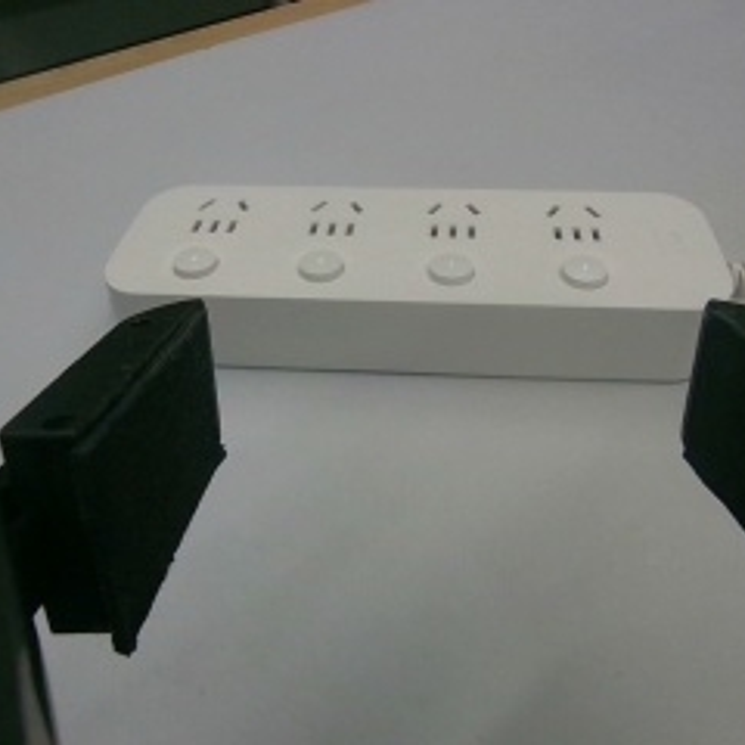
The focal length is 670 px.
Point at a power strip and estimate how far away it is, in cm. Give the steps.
Location: (389, 280)
Endpoints: (106, 272), (727, 289)
Apparent size = sqrt((727 - 106)^2 + (289 - 272)^2) = 621 px
Physical size: about 19.7 cm
Distance = focal length * physical size / apparent size = 670 * 19.7 / 621 = 21.3 cm
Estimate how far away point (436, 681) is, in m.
0.153
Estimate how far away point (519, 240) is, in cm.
22.7
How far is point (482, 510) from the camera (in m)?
0.186
